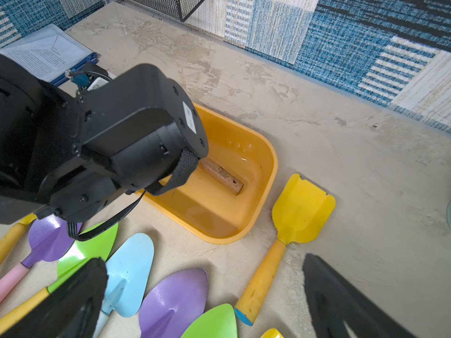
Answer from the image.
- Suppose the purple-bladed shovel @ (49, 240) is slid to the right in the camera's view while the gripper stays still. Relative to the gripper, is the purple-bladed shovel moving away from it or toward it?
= toward it
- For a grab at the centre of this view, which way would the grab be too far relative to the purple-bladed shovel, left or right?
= right
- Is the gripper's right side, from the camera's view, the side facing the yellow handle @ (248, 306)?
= yes
